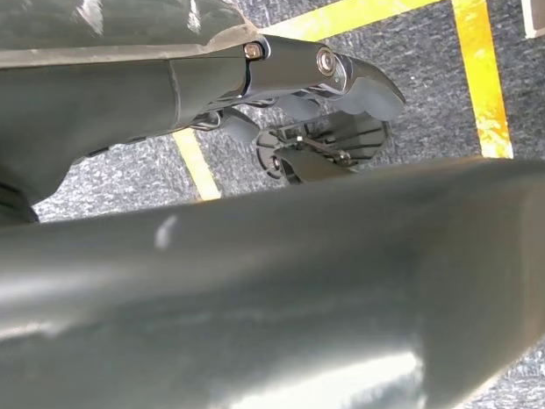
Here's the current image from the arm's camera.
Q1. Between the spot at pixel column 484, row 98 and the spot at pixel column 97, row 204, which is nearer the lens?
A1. spot at pixel column 484, row 98

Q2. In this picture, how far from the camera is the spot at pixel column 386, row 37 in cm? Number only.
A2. 62.0

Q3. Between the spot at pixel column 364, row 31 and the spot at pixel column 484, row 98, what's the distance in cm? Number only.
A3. 23.2

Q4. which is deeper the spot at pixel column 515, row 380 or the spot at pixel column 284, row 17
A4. spot at pixel column 515, row 380

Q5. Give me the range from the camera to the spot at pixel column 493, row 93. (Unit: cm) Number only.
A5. 60.3

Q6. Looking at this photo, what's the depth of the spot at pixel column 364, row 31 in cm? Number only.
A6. 62.8

